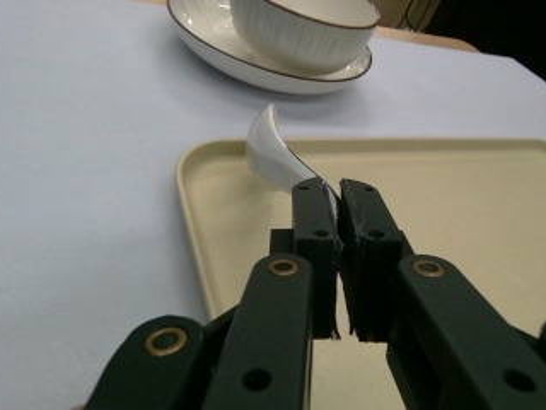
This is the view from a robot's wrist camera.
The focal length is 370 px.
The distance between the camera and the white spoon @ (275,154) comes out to 0.166 m.
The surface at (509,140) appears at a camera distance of 0.328 m.
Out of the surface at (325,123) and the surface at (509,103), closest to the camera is the surface at (325,123).
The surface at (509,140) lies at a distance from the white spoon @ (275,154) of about 0.273 m.
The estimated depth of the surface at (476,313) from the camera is 0.059 m.
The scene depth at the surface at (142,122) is 0.237 m.
